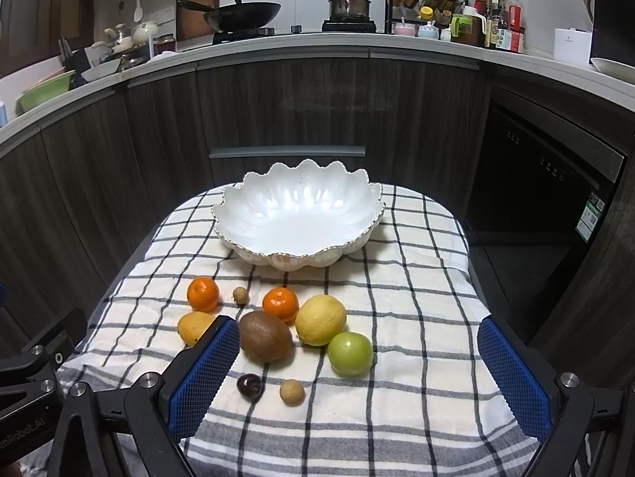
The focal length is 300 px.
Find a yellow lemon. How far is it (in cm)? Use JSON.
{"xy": [320, 317], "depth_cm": 30.5}
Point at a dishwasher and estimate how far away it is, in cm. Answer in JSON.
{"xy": [545, 182], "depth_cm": 56.2}
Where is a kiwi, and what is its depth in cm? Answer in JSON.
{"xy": [264, 337], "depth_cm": 28.3}
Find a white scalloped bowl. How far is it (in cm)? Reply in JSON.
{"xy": [286, 218], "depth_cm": 53.7}
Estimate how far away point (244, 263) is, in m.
0.44
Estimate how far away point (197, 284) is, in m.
0.34
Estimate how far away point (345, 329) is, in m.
0.35
